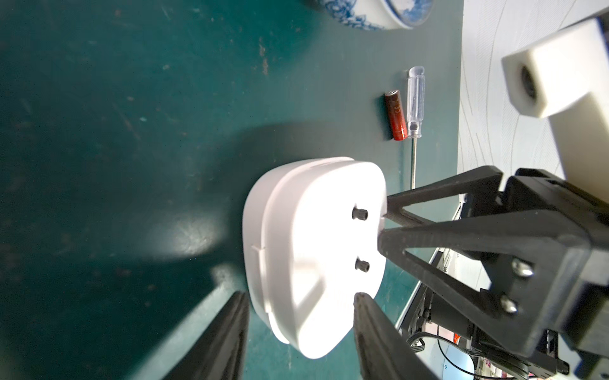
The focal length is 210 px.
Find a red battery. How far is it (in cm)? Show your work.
Position in the image: (392, 97)
Edges: (390, 91), (401, 139)
Size in the image = sqrt((401 - 390)**2 + (139 - 91)**2) = 49 px
Physical size ~ 4.8 cm
Distance = focal length * physical size / size in the image = 210 * 4.8 / 49 = 20.6 cm
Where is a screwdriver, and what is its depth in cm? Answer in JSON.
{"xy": [415, 95], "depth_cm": 24.5}
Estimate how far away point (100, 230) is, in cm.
7.1
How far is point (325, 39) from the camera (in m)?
0.140
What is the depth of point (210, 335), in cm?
7.0
